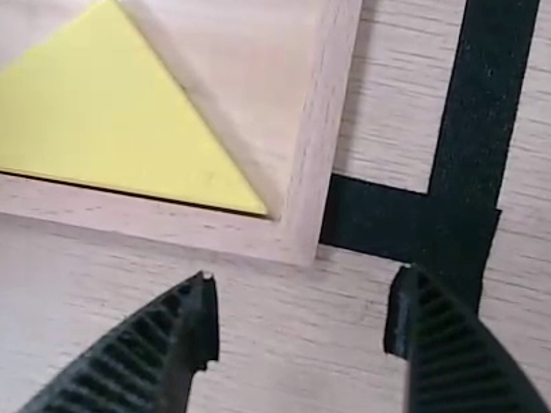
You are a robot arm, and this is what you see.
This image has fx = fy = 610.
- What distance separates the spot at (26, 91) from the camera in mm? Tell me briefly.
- The spot at (26, 91) is at a depth of 153 mm.
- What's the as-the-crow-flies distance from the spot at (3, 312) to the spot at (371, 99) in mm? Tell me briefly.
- Measured point to point, the spot at (3, 312) and the spot at (371, 99) are 114 mm apart.
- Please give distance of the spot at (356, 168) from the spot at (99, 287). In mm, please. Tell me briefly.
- Measured point to point, the spot at (356, 168) and the spot at (99, 287) are 76 mm apart.
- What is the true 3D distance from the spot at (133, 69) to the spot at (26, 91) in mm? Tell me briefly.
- The spot at (26, 91) lies at a distance from the spot at (133, 69) of about 28 mm.
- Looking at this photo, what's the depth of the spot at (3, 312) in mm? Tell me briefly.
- Measured from the camera, the spot at (3, 312) is 164 mm away.
